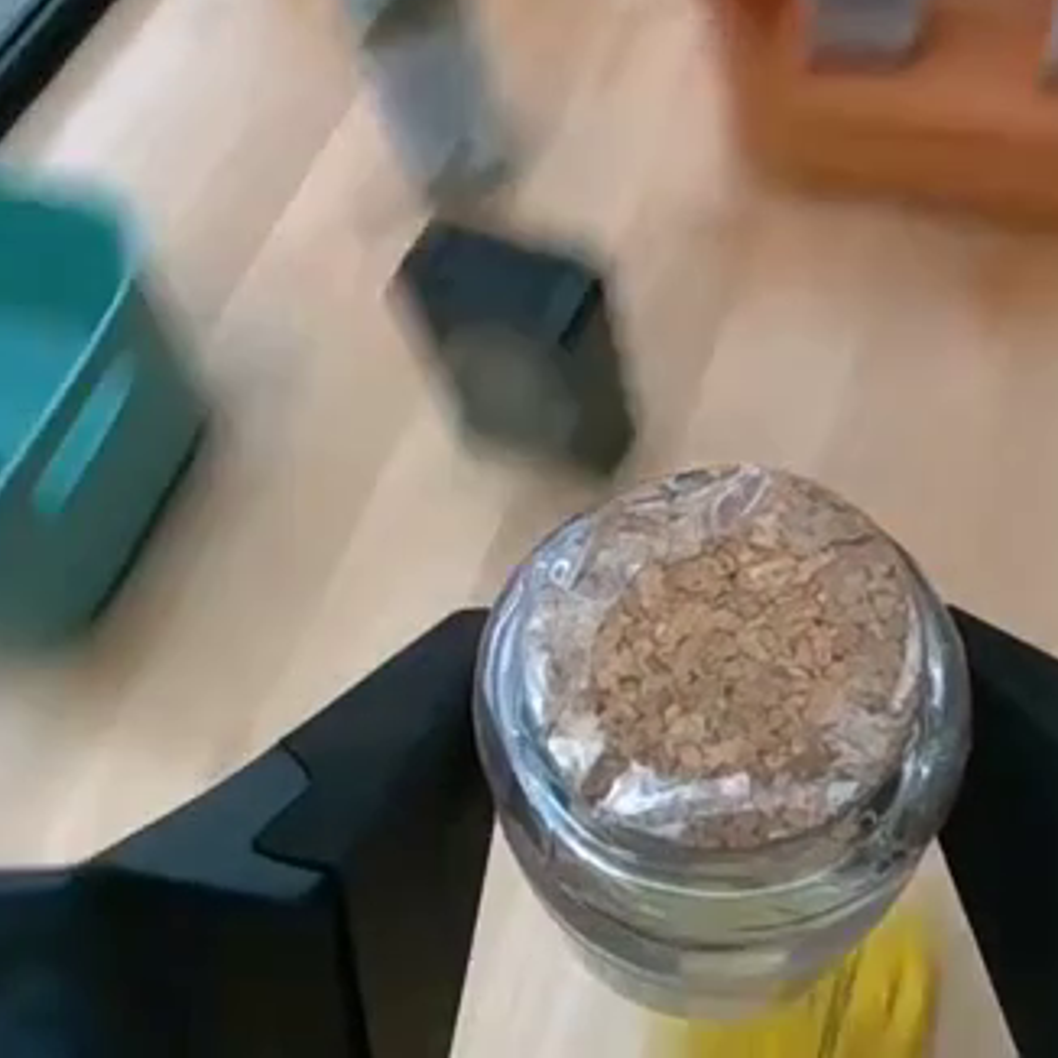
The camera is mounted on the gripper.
Reading the photo as a north-up map, which of the white-lidded jar @ (436, 137) or the grey-brown-topped jar @ (725, 670) would you reach first when walking in from its northern edge?

The white-lidded jar

To focus on the grey-brown-topped jar @ (725, 670) instead of the white-lidded jar @ (436, 137), should a photographer set the lens nearer or farther?

Nearer

If a text caption were centered exactly between the grey-brown-topped jar @ (725, 670) and the white-lidded jar @ (436, 137), on which side of the caption would the white-lidded jar @ (436, 137) be: left or right?

Left

Which direction, right or left in the image, do you nudge the white-lidded jar @ (436, 137) to move it farther from the grey-brown-topped jar @ (725, 670)?

Left

Which statement about distance from the camera is false: the white-lidded jar @ (436, 137) is nearer or the grey-brown-topped jar @ (725, 670) is nearer?

The white-lidded jar is nearer

Moving your eyes downward from the top of the picture, which do you hit first: the grey-brown-topped jar @ (725, 670) or the white-lidded jar @ (436, 137)?

The white-lidded jar

